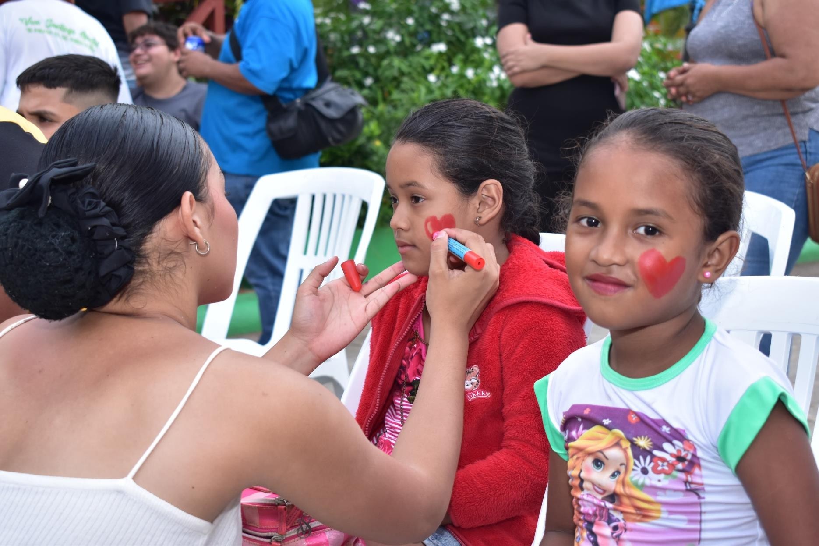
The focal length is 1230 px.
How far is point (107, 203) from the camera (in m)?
1.905
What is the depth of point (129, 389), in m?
1.889
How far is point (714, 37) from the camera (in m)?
2.826
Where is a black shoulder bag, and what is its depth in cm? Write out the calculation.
Pixel: (311, 112)
Edges: (231, 50), (360, 132)
Size in the image = sqrt((360 - 231)^2 + (132 - 50)^2) = 153 px
Actual size ≈ 45.3 cm
Depth = focal length * actual size / size in the image = 1230 * 45.3 / 153 = 364.2 cm
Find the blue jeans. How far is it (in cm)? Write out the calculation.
Pixel: (265, 248)
Edges: (255, 176), (269, 340)
Size in the image = sqrt((269 - 255)^2 + (340 - 176)^2) = 165 px
Actual size ≈ 49.9 cm
Depth = focal length * actual size / size in the image = 1230 * 49.9 / 165 = 372.0 cm
